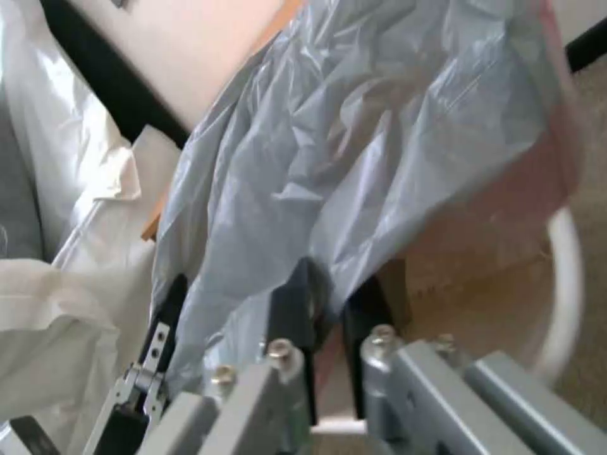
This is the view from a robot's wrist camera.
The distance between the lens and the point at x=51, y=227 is 64.0 centimeters.
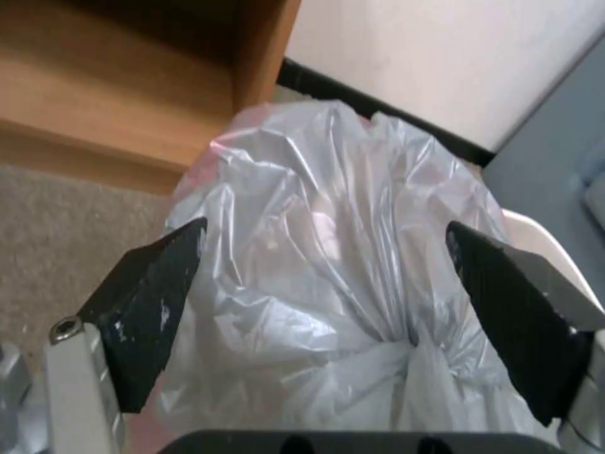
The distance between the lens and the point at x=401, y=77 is 73.0 centimeters.
